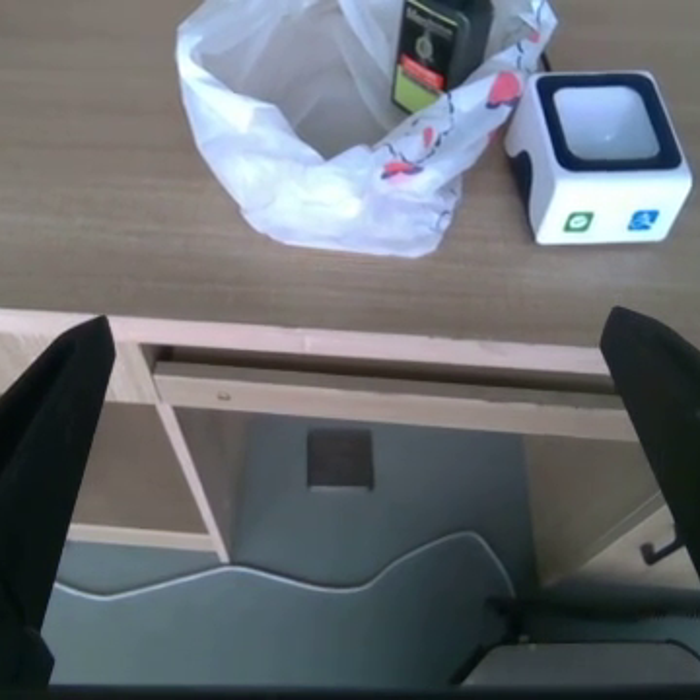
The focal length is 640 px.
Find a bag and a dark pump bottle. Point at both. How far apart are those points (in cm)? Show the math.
Bag: at (337, 168), depth ≈ 37.8 cm
Dark pump bottle: at (426, 37), depth ≈ 45.7 cm
Difference across the image ≈ 13.8 cm
Depth difference = 45.7 − 37.8 = 7.9 cm
Straight-line distance = √(difference across the image² + depth difference²) = √(13.8² + 7.9²) = 15.9 cm
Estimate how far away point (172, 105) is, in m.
0.53
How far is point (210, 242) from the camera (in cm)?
44.4
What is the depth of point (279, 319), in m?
0.41
